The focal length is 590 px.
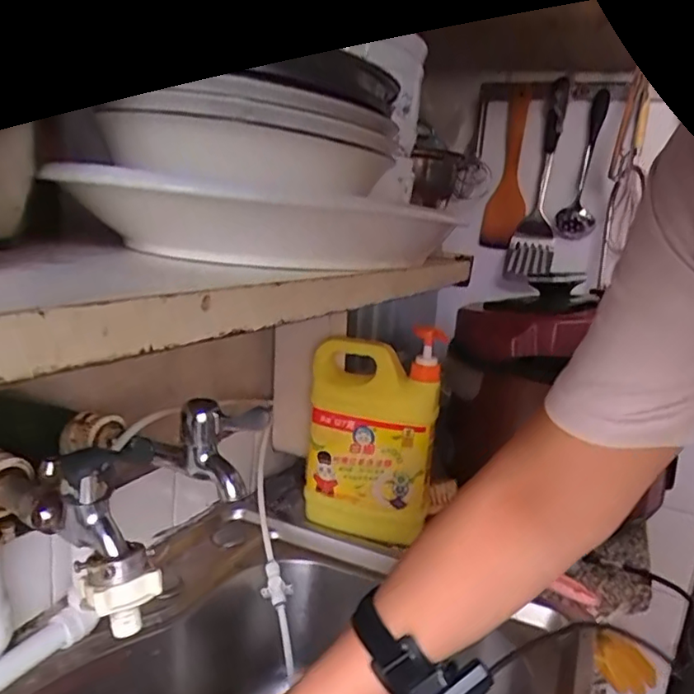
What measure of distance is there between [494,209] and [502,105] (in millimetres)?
169

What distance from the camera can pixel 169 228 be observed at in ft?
0.942

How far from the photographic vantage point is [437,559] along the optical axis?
1.284 ft

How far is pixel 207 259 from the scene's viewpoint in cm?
30.3

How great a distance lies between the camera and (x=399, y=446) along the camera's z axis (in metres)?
0.642

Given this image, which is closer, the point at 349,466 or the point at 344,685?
the point at 344,685

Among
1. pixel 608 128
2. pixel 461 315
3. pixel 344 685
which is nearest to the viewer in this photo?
pixel 344 685

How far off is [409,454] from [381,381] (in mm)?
85

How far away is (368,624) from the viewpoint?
41.6cm

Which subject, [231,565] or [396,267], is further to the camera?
[231,565]

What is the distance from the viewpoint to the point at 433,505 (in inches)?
27.79

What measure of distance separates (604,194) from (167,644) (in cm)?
86.6

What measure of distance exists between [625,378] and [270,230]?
0.204 meters

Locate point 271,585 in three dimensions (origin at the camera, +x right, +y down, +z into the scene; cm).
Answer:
(-7.8, 24.7, 61.1)

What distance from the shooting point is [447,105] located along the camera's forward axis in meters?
0.959

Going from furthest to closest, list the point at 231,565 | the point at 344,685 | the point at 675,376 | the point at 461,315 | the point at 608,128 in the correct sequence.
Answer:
the point at 608,128 > the point at 461,315 > the point at 231,565 > the point at 344,685 > the point at 675,376

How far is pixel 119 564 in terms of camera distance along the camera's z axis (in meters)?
0.318

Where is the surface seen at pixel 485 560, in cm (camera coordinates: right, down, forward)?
(9.0, 13.7, 38.0)

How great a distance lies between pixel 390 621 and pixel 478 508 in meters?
0.099

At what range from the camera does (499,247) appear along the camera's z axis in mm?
1019

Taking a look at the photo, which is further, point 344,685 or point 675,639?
point 675,639

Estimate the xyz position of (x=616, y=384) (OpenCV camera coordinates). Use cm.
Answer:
(14.7, 2.0, 32.1)

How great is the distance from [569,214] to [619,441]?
683mm
